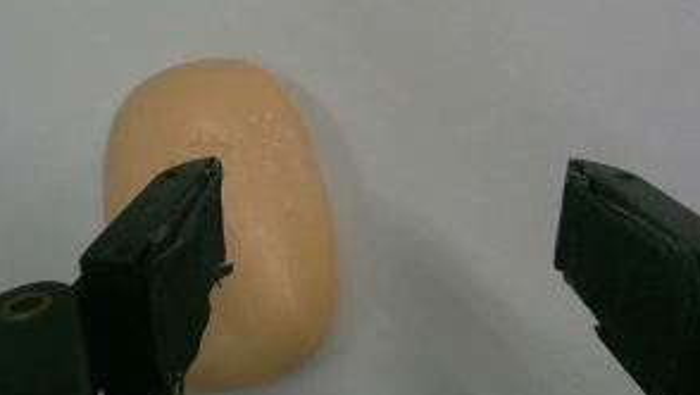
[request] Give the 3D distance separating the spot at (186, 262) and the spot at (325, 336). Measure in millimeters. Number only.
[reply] 71
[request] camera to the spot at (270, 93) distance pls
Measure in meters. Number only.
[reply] 0.146
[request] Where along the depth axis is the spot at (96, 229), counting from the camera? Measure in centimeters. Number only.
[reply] 15.7
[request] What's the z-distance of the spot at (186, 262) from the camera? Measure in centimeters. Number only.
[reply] 7.6
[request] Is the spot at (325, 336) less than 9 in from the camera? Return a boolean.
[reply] True
